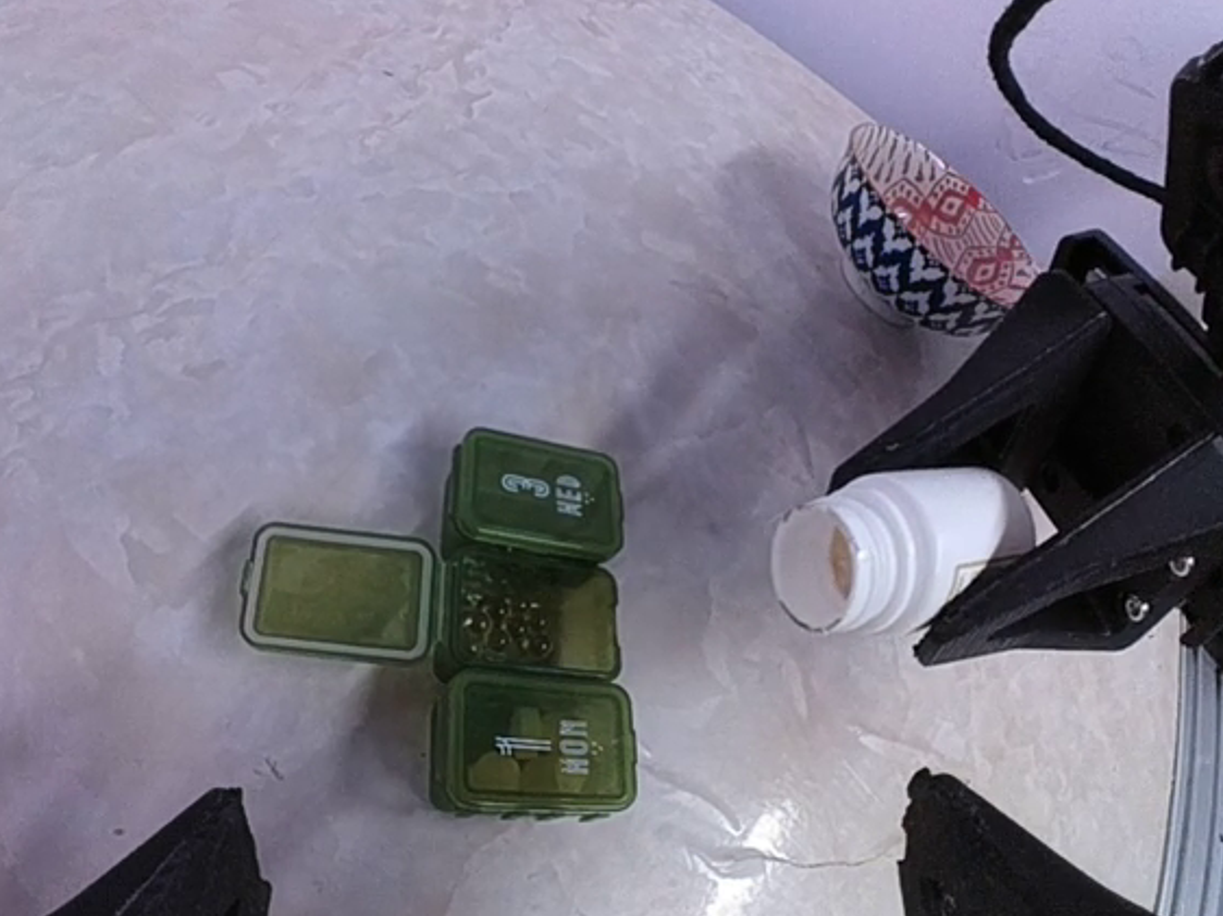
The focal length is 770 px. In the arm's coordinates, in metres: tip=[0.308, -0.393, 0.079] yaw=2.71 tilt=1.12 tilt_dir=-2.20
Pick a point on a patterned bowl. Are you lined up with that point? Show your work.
Patterned bowl: at (939, 262)
Spot straight below the gripper: (455, 871)
Offset right in the image: about 0.162 m
Offset up in the image: about 0.203 m
Image right, in the arm's axes = (cos(yaw), sin(yaw)) = (cos(2.71), sin(2.71)) = (-0.908, 0.418)
Image up, in the arm's axes = (-sin(yaw), cos(yaw)) = (-0.418, -0.908)
Move = offset right * image right + offset up * image up = 0.162 * (-0.908, 0.418) + 0.203 * (-0.418, -0.908) = (-0.232, -0.117) m
New position = tip + move = (0.308, -0.393) + (-0.232, -0.117) = (0.076, -0.510) m
Distance to move = sqrt((-0.232)^2 + (-0.117)^2) = 0.260 m
Lined up (within 0.02 m)? 0.260 >= 0.02, so no
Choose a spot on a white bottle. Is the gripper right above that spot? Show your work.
White bottle: at (869, 560)
Spot straight below the gripper: (455, 871)
Offset right in the image: about 0.052 m
Offset up in the image: about 0.046 m
Image right, in the arm's axes = (cos(yaw), sin(yaw)) = (cos(2.71), sin(2.71)) = (-0.908, 0.418)
Image up, in the arm's axes = (-sin(yaw), cos(yaw)) = (-0.418, -0.908)
Move = offset right * image right + offset up * image up = 0.052 * (-0.908, 0.418) + 0.046 * (-0.418, -0.908) = (-0.066, -0.020) m
New position = tip + move = (0.308, -0.393) + (-0.066, -0.020) = (0.242, -0.413) m
Distance to move = sqrt((-0.066)^2 + (-0.020)^2) = 0.069 m
Lined up (within 0.02 m)? 0.069 >= 0.02, so no
